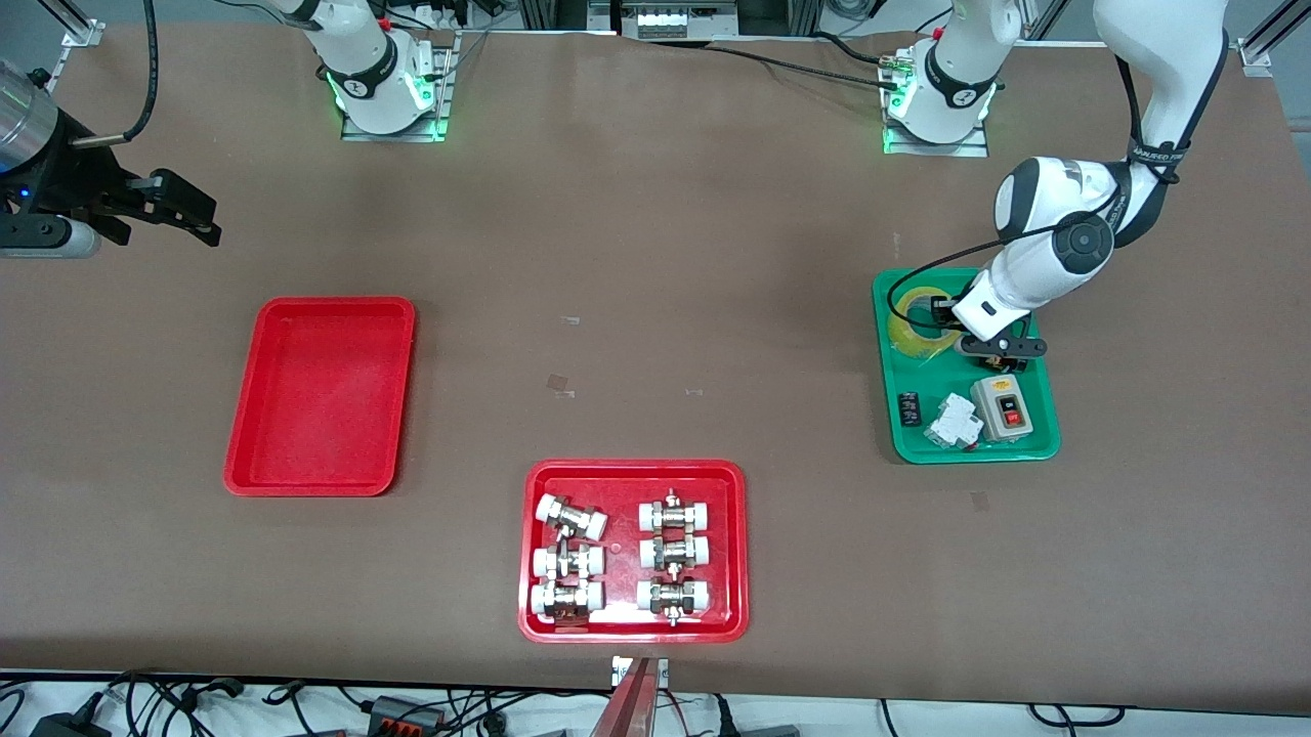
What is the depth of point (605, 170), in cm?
123.3
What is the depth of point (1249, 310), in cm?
115.6
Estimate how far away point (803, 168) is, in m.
1.243
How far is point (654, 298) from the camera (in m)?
1.161
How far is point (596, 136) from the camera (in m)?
1.258
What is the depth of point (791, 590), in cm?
100.3
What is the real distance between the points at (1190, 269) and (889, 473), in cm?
67.7
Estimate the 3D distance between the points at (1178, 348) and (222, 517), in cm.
158.3
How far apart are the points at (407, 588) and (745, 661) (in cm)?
51.4
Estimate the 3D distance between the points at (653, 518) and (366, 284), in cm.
65.1
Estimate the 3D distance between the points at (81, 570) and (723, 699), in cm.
98.4
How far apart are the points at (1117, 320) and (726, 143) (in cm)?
75.1
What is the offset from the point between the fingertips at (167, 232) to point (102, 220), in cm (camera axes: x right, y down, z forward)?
-4.4, -0.7, -2.6
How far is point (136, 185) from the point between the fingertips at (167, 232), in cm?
10.9
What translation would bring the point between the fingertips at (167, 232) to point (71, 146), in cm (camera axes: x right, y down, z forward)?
2.9, -3.9, -14.4
